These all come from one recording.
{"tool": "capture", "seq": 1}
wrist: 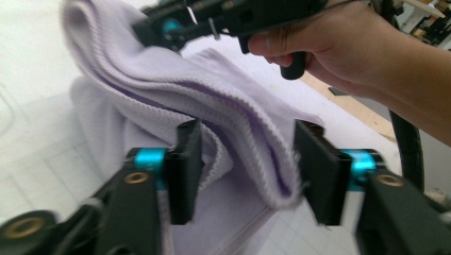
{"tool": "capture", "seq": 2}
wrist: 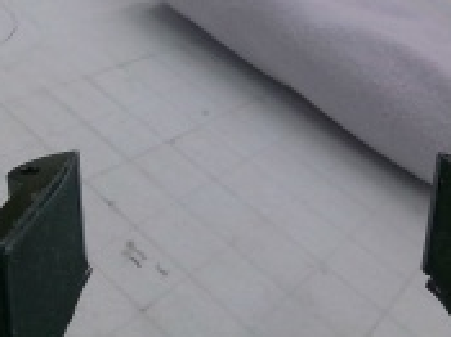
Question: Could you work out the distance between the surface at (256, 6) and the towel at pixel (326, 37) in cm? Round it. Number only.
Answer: 3

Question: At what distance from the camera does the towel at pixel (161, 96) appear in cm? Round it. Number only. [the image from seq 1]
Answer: 12

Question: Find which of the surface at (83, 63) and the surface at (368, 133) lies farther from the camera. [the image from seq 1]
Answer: surface at (368, 133)

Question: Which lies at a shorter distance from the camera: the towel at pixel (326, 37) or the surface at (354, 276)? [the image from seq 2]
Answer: surface at (354, 276)

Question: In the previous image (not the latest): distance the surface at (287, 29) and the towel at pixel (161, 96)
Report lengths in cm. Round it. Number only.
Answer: 10

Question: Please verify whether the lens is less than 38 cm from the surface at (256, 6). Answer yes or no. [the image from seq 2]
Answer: yes

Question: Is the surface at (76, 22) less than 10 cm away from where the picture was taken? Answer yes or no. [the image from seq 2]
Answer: no

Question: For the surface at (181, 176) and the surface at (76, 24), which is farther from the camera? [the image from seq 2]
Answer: surface at (76, 24)

